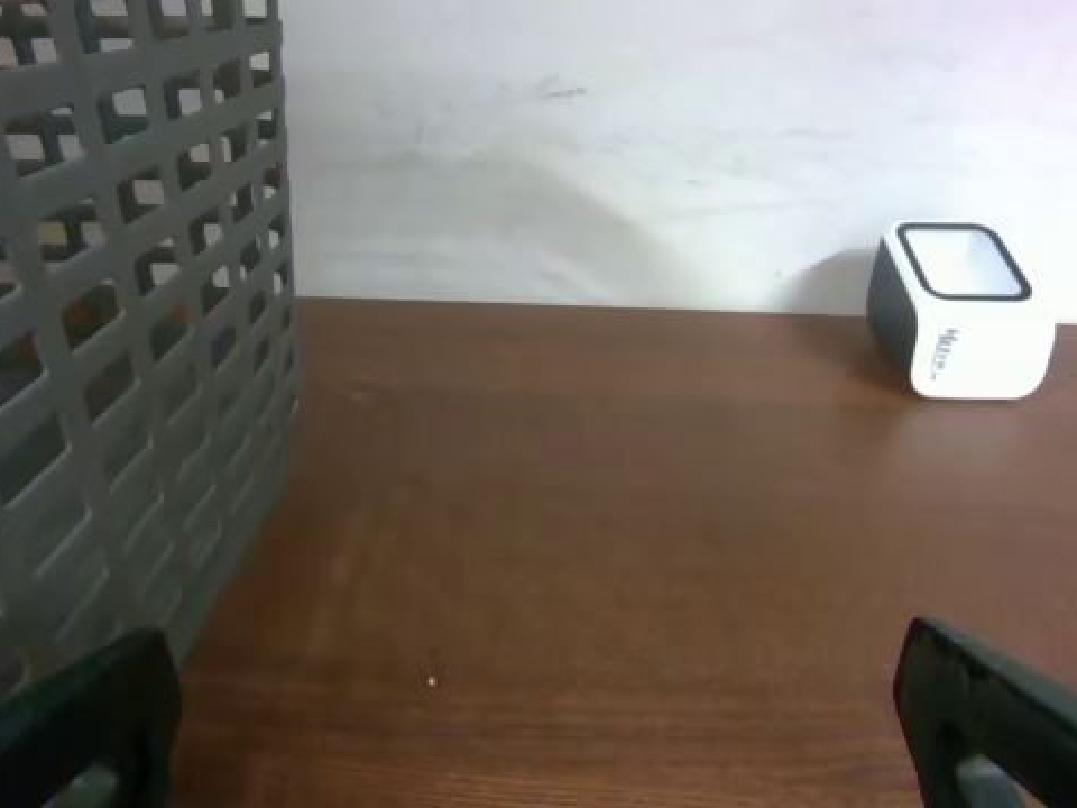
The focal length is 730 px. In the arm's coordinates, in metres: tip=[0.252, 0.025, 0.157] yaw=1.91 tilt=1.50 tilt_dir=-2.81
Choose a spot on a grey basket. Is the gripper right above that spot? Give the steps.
Grey basket: pixel (59, 324)
Going straight down, the gripper lands: below the picture
Error right in the picture ≈ -0.122 m
Error up in the picture ≈ 0.104 m
Picture right, in the arm's axes = (cos(yaw), sin(yaw)) = (cos(1.91), sin(1.91)) = (-0.333, 0.943)
Picture up, in the arm's axes = (-sin(yaw), cos(yaw)) = (-0.943, -0.333)
Move = error right × picture right + error up × picture up = -0.122 × (-0.333, 0.943) + 0.104 × (-0.943, -0.333) = (-0.057, -0.150) m
Goal = tip + move = (0.252, 0.025) + (-0.057, -0.150) = (0.195, -0.125) m
Distance to move = √((-0.057)² + (-0.150)²) = 0.160 m
Lined up (within 0.02 m)? 0.160 ≥ 0.02, so no
